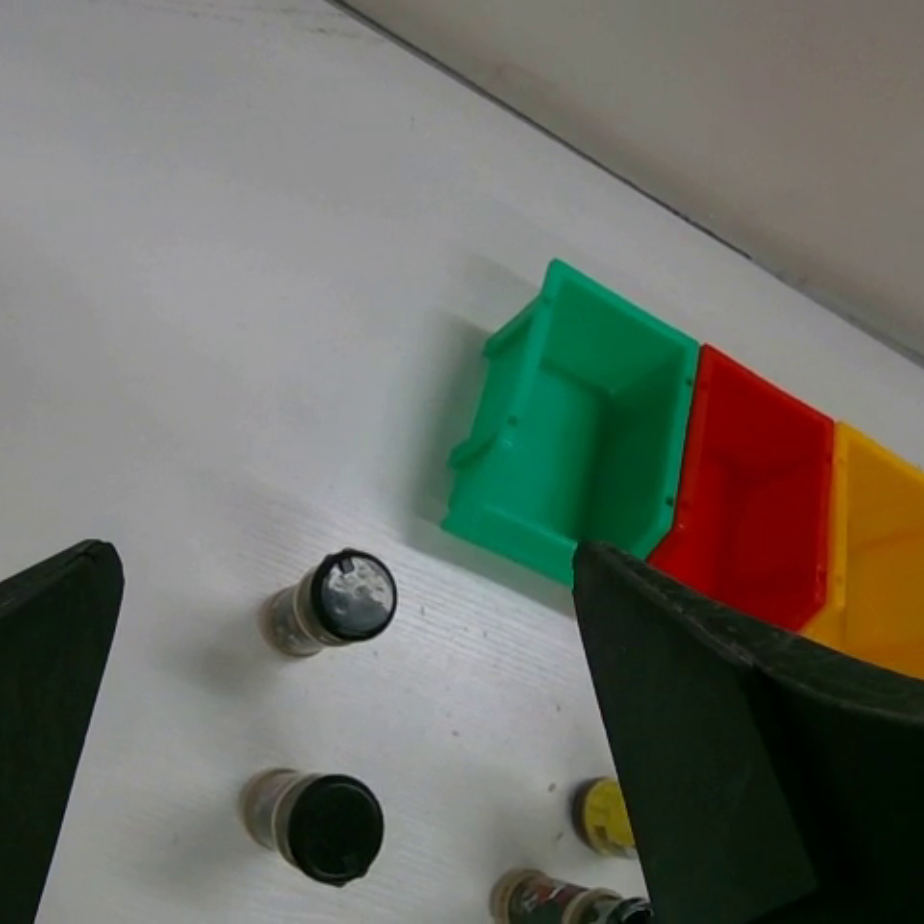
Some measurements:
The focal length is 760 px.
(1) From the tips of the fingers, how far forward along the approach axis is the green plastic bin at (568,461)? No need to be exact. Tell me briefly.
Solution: That'd be 10 in.
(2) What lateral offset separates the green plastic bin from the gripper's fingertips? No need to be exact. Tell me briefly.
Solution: I'd say 6 in right.
